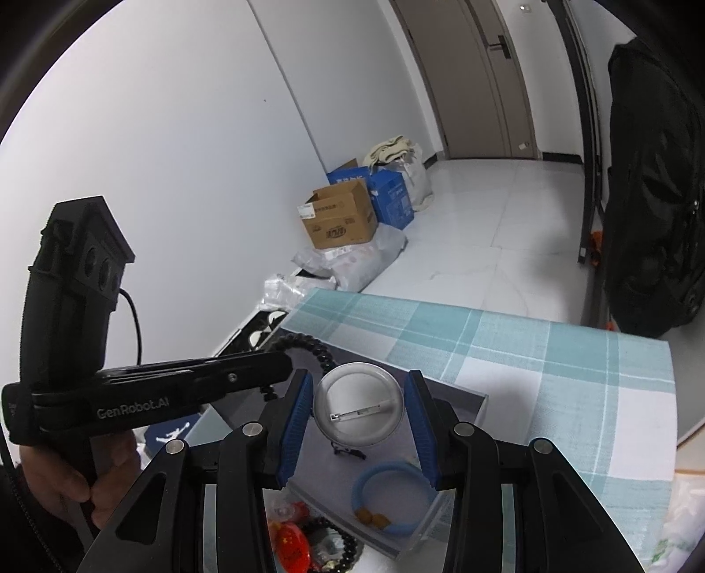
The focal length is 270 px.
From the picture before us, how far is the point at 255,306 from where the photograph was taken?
106.8cm

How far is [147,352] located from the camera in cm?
72.8

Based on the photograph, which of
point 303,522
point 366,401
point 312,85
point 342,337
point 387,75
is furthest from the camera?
point 387,75

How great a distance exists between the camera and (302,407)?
0.313 ft

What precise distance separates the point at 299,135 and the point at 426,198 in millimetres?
813

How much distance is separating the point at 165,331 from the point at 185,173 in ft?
1.825

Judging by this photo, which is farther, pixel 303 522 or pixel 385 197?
pixel 385 197

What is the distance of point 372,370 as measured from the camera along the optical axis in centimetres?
12.7

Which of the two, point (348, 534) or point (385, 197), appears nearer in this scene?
point (348, 534)

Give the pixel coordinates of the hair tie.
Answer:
(315,348)

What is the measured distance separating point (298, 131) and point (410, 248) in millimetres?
752

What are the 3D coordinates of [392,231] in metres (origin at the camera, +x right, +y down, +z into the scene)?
(0.145, -0.327, 1.156)

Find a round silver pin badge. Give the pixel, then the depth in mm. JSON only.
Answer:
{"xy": [358, 407], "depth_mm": 116}

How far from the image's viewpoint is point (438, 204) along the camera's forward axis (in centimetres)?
143.6

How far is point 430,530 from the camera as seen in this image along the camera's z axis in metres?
0.113

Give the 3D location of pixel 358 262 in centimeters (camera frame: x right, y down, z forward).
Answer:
(-0.4, -16.3, 102.0)

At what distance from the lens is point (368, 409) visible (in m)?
0.116

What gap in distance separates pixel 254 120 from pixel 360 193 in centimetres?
54.9

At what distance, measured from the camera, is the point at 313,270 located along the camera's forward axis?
1.130 metres

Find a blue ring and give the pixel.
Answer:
(391, 493)
